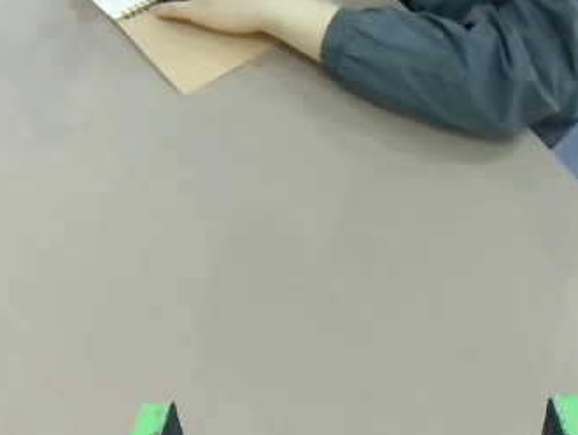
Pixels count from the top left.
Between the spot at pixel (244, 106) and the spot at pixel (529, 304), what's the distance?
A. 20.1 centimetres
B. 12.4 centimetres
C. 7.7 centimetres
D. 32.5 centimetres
D.
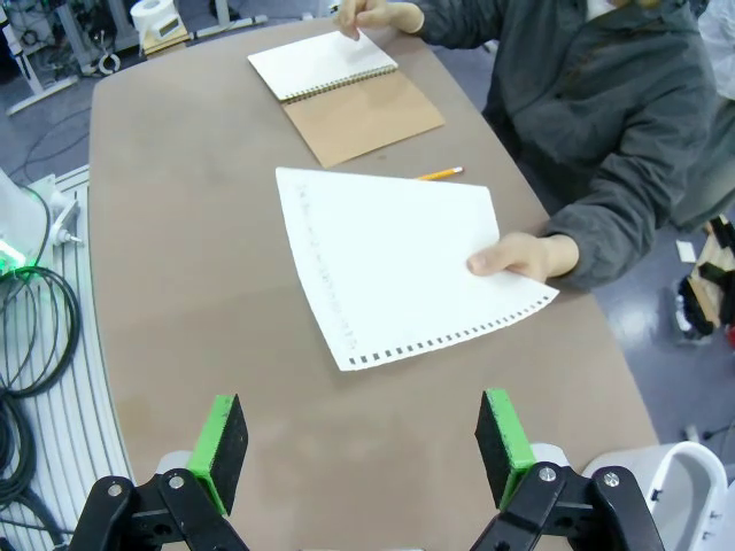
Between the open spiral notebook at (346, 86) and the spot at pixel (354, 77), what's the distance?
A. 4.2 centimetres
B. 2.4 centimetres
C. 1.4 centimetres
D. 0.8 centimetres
B.
